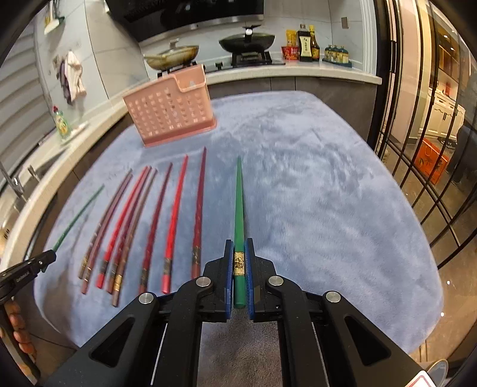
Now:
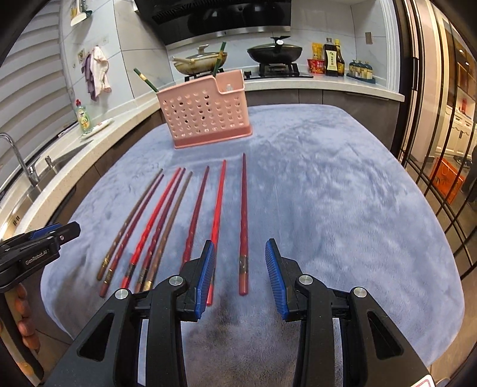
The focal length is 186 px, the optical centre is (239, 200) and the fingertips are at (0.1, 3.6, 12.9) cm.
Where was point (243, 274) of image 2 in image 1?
[195, 265]
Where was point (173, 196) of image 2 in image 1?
[139, 195]
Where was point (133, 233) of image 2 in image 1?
[106, 233]
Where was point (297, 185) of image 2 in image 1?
[253, 174]
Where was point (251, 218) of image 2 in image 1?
[205, 211]
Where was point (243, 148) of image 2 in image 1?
[205, 141]
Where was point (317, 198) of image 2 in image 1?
[271, 187]
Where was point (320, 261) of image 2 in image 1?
[268, 250]
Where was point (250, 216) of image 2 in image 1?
[205, 209]
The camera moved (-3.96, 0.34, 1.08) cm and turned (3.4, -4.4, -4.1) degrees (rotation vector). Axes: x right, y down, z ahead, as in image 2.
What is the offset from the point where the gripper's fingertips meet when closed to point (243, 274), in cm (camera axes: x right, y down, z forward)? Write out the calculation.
Match in image 1: (195, 265)
Lens distortion: too large to triangulate
Depth ~ 16.3 cm
Right of the camera ~ 0.4 cm
Down from the camera ~ 7.0 cm
From the fingertips = (right, down, depth) - fingertips = (0.4, 7.0, 16.3) - (0.1, 3.6, 12.9) = (0.3, 3.4, 3.4) cm
If I closed now, would that point be between the fingertips? no
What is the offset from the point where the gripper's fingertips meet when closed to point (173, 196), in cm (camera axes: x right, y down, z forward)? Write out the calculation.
Match in image 1: (139, 195)
Lens distortion: too large to triangulate
Depth ~ 27.1 cm
Right of the camera ~ -10.2 cm
Down from the camera ~ -0.6 cm
From the fingertips = (right, down, depth) - fingertips = (-10.2, -0.6, 27.1) - (0.1, 3.6, 12.9) = (-10.3, -4.2, 14.2) cm
If I closed now, would that point be between the fingertips? no
